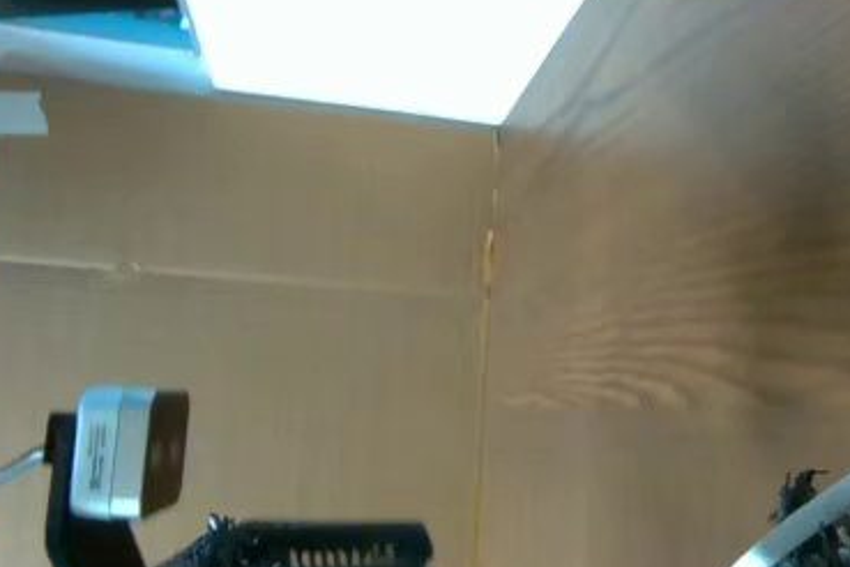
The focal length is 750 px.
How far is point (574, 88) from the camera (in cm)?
64.4
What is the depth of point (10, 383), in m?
0.793
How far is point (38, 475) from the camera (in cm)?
78.7
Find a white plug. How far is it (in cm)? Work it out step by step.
Location: (130, 416)
Endpoints: (123, 519), (133, 388)
Size in the image = √((133 - 123)² + (519 - 388)²) = 131 px
Physical size ≈ 4.1 cm
Depth = focal length × physical size / size in the image = 750 × 4.1 / 131 = 23.5 cm
